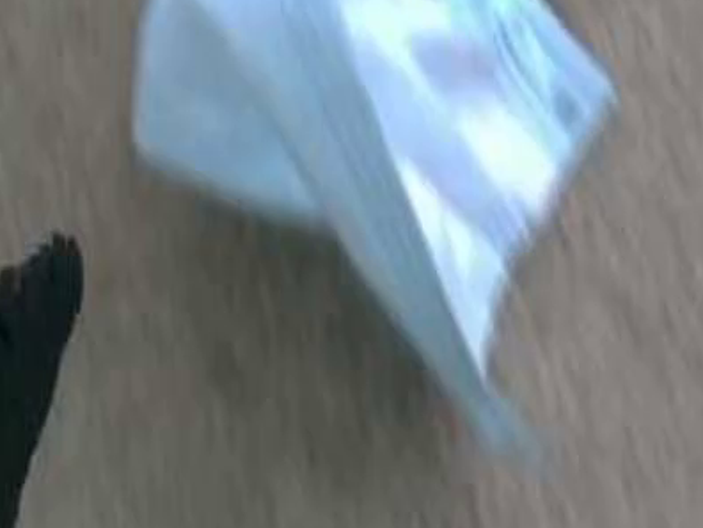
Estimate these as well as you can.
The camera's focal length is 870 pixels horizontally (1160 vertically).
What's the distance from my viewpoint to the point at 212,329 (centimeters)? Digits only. 16.0
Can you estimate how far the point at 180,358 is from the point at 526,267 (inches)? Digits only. 2.8
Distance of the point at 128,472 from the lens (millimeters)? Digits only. 153
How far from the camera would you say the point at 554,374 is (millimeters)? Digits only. 175
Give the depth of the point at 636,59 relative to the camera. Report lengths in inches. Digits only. 7.6
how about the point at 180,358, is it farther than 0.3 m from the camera No
